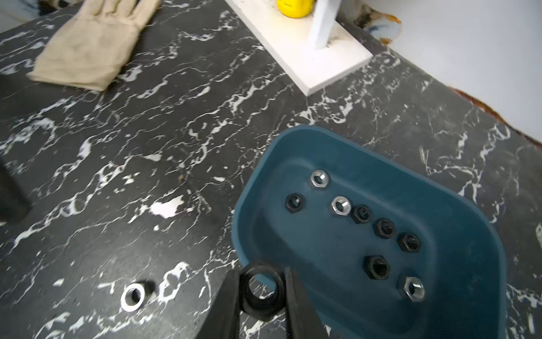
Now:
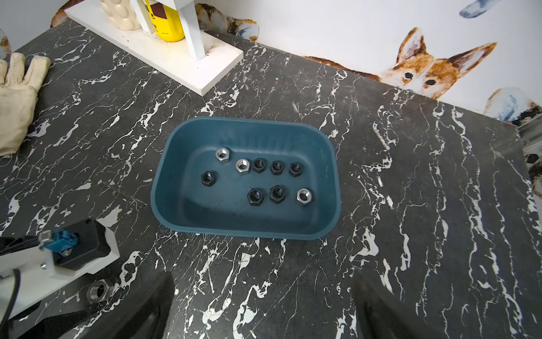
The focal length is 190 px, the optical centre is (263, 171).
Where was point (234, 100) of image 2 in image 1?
[343, 115]
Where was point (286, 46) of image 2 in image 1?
[428, 65]
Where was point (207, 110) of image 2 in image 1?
[308, 117]
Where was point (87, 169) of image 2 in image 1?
[162, 137]
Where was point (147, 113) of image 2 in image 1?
[239, 95]
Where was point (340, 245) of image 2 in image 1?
out of view
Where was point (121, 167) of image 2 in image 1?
[195, 150]
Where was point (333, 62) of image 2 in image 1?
[490, 110]
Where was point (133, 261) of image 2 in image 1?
[178, 274]
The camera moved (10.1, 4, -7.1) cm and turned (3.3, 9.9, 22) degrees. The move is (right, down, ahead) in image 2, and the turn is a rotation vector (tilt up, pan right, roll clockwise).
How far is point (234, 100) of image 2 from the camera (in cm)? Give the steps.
Same point in image 1: (343, 115)
Lens distortion: small
Corrected for the turn = (343, 115) rotated by (-3.3, -9.9, -22) degrees = (284, 111)
Disparity in x = 284 - 234 = 50 px
Pixels from centre = 284 - 263 = 21 px
Depth = (focal length * move right - pixels from centre * move ahead) / disparity = (190 * 10.1 - 21 * (-7.1)) / 50 = (1919 - (-149.1)) / 50 = 2068.1 / 50 = 41.4 cm
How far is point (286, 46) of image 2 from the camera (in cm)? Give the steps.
Same point in image 1: (428, 65)
Lens distortion: small, but non-square pixels can throw off triangulation
Estimated depth: about 49.6 cm
